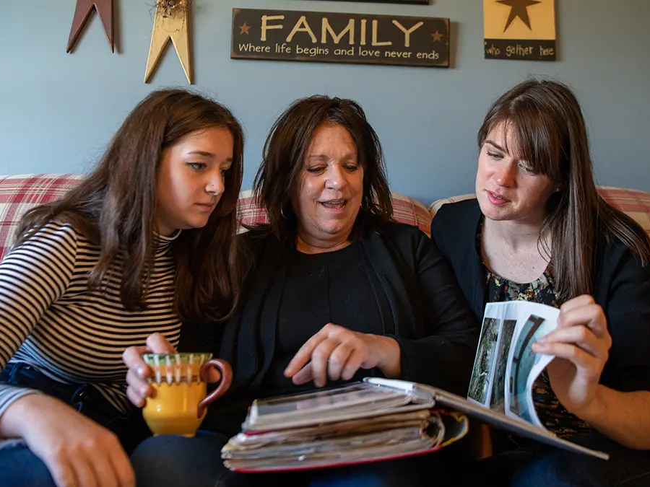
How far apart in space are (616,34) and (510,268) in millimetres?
1157

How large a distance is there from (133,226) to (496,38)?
1.38 meters

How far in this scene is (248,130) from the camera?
1970 mm

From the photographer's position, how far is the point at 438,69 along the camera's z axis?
1988mm

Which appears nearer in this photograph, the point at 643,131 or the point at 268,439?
the point at 268,439

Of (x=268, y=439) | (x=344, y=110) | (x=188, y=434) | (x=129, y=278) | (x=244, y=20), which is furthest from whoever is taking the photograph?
(x=244, y=20)

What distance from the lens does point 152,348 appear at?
0.96m

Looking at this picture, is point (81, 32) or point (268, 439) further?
point (81, 32)

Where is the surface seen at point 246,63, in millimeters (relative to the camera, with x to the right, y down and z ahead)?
(-245, -565, 1962)

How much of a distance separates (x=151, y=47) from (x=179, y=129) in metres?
0.93

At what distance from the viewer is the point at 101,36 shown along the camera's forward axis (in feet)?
6.40

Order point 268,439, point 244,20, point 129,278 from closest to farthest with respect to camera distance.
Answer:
point 268,439, point 129,278, point 244,20

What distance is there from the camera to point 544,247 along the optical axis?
1.27 meters

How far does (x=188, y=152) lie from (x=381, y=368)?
520mm

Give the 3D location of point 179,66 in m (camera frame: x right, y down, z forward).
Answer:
(-0.45, -0.55, 1.96)

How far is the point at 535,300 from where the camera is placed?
1.23 meters

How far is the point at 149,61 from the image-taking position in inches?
76.4

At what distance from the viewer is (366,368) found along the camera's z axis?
1.10m

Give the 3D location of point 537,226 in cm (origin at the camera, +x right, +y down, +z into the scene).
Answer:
(44, -3, 129)

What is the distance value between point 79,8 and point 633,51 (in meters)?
1.75

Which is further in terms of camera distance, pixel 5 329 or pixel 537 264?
pixel 537 264

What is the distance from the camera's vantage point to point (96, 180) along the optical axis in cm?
117

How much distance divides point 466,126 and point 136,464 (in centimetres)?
151
